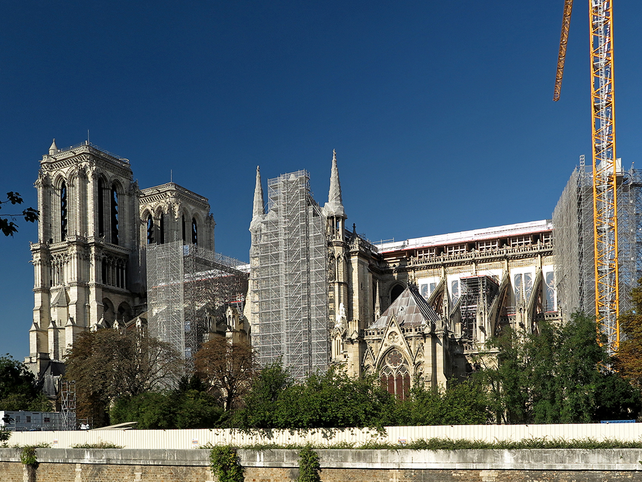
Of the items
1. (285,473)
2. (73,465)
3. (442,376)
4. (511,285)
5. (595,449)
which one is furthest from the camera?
(511,285)

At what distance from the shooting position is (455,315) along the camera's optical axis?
4828 cm

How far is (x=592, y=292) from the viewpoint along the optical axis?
4551 centimetres

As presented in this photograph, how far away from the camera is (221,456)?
26311 mm

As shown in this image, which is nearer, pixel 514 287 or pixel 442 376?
pixel 442 376

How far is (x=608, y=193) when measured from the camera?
154ft

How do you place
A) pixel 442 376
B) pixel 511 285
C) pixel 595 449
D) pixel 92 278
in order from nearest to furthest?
pixel 595 449 < pixel 442 376 < pixel 511 285 < pixel 92 278

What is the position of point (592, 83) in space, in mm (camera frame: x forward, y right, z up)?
(49921, 18242, 10557)

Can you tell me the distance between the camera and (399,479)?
77.6 ft

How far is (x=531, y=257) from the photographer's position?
5720 cm

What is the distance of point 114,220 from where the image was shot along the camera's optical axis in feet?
263

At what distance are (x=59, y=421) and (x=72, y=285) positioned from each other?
2898 centimetres

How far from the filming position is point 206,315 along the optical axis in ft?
210

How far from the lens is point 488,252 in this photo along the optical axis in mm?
58503

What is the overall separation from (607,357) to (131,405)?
2388 cm

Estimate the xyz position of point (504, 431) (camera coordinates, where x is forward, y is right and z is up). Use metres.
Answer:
(23.35, 5.77, -5.98)

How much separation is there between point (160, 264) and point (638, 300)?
43.2m

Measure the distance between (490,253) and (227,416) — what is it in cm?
3105

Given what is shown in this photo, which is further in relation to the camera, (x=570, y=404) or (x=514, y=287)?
(x=514, y=287)

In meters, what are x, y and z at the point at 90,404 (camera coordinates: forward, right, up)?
(47.95, -14.54, -10.35)

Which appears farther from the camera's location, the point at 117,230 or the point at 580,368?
the point at 117,230

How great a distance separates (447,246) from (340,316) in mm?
17128

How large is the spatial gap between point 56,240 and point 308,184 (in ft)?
111
